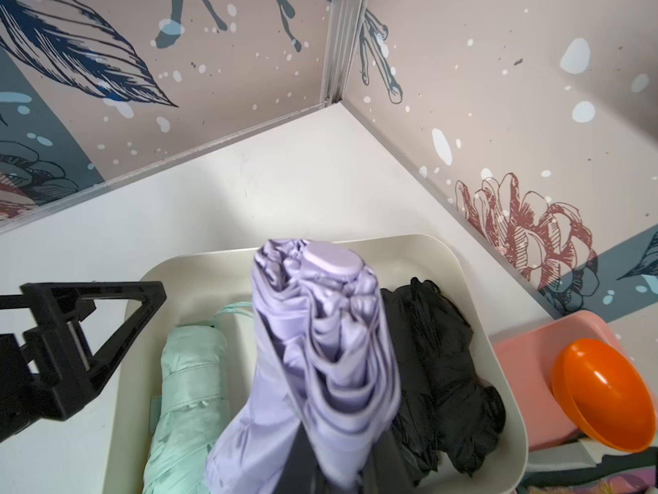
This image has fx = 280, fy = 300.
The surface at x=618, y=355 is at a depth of 0.338m.
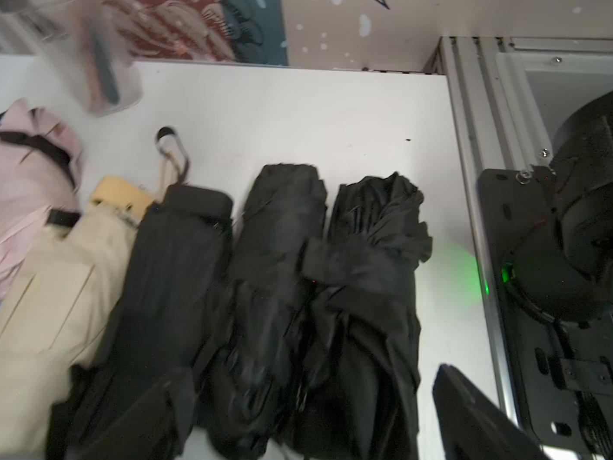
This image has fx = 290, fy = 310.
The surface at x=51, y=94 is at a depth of 0.374m.
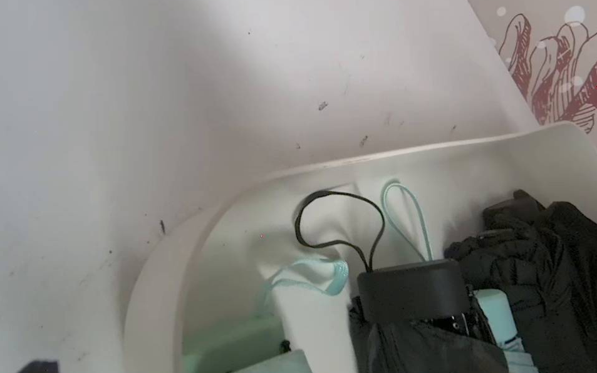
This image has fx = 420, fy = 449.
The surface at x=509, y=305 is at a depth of 0.284m.
